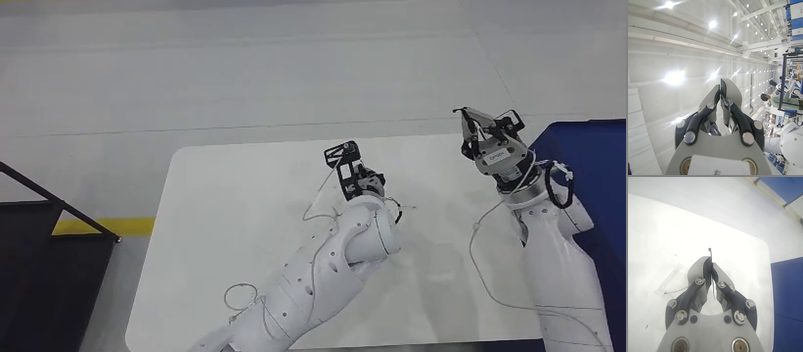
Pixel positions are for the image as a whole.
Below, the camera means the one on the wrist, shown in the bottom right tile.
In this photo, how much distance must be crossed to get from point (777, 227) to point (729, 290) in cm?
282.5

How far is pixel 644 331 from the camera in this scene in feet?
0.584

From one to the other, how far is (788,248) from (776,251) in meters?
0.674

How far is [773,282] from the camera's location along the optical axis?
1.582 ft

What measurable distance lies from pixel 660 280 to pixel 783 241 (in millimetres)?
2753

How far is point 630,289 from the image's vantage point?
0.184 meters

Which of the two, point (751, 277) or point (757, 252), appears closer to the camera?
point (751, 277)

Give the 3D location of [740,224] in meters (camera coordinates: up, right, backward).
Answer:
(0.751, 0.470, -1.499)

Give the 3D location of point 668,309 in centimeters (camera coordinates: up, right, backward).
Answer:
(-4.0, -4.1, -6.6)

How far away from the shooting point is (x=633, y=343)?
161mm

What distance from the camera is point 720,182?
156.0cm

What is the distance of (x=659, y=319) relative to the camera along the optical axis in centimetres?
19.9

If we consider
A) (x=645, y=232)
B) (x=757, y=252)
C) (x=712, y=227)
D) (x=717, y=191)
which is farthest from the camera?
(x=717, y=191)

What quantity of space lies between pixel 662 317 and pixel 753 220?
2109 millimetres

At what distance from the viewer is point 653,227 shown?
238 mm

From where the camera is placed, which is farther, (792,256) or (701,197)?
(792,256)

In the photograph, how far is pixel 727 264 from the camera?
328mm

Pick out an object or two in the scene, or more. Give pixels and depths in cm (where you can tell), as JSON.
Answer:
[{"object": "white tabletop", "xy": [650, 234], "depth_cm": 23.1}, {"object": "black zip tie", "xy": [709, 249]}, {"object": "blue cabinet", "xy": [791, 293], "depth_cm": 39.7}, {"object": "spare tie", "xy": [675, 291]}, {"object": "clear plastic bag", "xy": [670, 283]}]
